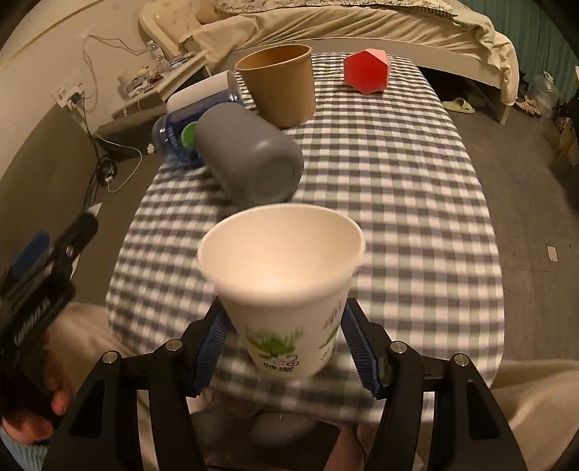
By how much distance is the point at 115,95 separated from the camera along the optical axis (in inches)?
30.42

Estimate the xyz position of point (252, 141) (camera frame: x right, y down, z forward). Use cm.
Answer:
(-2.7, -6.9, 15.8)

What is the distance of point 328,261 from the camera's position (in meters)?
0.098

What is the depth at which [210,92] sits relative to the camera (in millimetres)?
243

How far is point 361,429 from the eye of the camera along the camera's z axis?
0.108 metres

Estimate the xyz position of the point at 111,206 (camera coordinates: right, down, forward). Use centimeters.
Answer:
(-61.4, -10.5, 61.5)

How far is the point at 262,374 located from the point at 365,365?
9.3 centimetres

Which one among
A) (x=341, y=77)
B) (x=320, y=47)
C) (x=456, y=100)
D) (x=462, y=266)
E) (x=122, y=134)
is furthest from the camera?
(x=456, y=100)

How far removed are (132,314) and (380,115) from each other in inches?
13.96

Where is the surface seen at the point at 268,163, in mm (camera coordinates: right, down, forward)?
(-15, -52, 159)

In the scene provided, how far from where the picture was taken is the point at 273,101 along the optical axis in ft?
0.733

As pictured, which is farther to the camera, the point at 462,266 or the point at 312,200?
the point at 312,200

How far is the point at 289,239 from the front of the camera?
0.101m

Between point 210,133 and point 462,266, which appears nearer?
point 462,266

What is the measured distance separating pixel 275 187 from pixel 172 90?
3.316 feet

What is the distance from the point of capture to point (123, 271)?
20.6 centimetres

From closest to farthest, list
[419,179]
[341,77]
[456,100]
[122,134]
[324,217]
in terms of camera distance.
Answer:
[324,217] < [419,179] < [341,77] < [122,134] < [456,100]

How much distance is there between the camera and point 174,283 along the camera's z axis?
0.611ft

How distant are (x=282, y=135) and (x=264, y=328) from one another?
0.454 feet

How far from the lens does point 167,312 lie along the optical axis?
0.174 meters

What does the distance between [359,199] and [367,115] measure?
0.440 feet

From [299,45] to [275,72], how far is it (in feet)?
0.241

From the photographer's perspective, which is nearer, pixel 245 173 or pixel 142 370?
pixel 142 370
